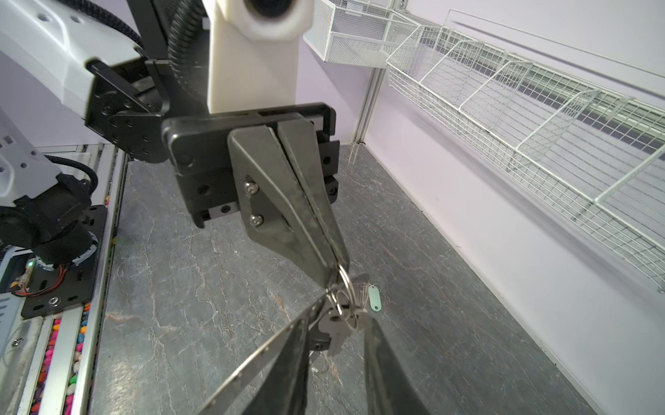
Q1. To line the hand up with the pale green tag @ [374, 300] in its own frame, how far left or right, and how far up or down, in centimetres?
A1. 7.7cm right; 28.0cm down.

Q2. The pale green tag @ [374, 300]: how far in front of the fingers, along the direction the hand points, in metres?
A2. Approx. 0.270m.

